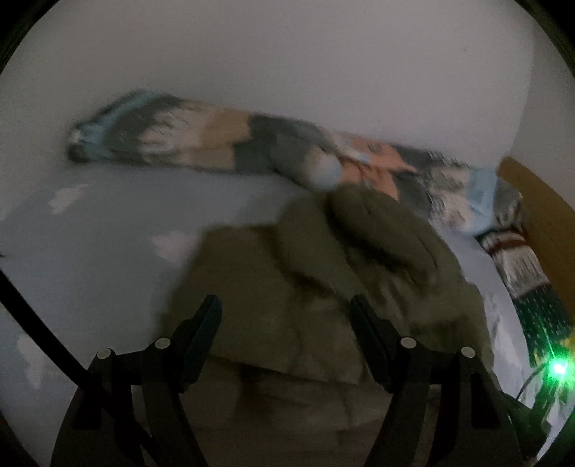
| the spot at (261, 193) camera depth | 20.3 inches. |
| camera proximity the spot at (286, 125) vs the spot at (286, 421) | The spot at (286, 421). |
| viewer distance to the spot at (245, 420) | 5.8 inches. |
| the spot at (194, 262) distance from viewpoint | 9.8 inches. |
